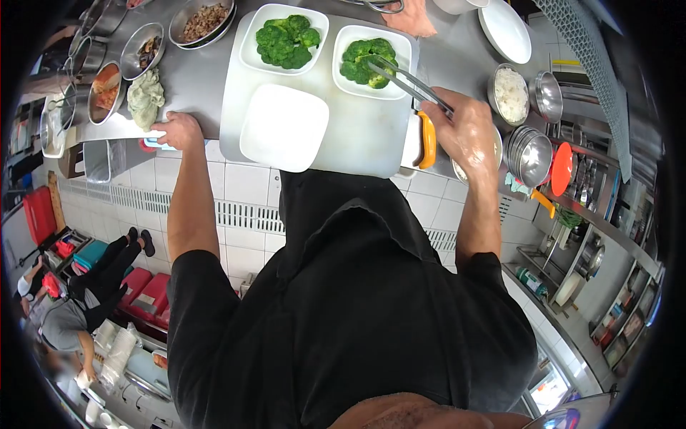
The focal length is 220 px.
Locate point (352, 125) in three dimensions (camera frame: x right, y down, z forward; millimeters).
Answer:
(32, -174, 414)

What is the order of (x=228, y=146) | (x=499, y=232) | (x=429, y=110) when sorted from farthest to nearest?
(x=228, y=146), (x=499, y=232), (x=429, y=110)

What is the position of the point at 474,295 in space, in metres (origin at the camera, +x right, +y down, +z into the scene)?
(0.164, 0.099, 0.209)

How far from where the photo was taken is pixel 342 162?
435 millimetres

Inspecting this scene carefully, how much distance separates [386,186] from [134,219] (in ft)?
6.689

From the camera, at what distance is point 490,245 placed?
0.923 feet

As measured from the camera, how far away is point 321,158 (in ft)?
1.426

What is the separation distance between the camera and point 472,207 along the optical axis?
26.9 cm

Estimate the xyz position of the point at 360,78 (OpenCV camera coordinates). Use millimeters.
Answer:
(44, -252, 357)

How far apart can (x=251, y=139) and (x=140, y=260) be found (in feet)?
6.761

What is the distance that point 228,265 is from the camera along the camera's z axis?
5.077 feet

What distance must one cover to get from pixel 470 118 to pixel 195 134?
1.566ft

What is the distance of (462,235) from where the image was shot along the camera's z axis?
1.048 feet

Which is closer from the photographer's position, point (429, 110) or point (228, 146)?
point (429, 110)

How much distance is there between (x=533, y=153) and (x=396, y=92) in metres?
0.451

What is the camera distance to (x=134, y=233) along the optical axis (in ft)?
4.254

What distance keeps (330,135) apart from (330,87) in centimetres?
10.2

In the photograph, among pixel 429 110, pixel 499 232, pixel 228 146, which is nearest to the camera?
pixel 429 110

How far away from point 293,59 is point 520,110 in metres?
0.560

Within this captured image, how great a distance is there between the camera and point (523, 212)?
1.752 meters

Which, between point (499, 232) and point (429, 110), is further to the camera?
point (499, 232)

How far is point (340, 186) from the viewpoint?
43.9 centimetres
